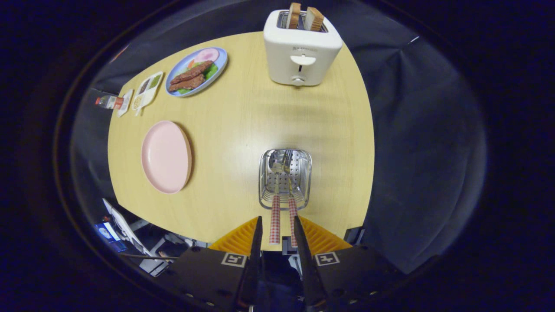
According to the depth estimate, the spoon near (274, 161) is 277 mm from the camera.
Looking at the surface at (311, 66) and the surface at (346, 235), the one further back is the surface at (346, 235).
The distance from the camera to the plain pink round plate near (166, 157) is 290 mm.
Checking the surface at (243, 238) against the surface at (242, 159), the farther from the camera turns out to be the surface at (242, 159).
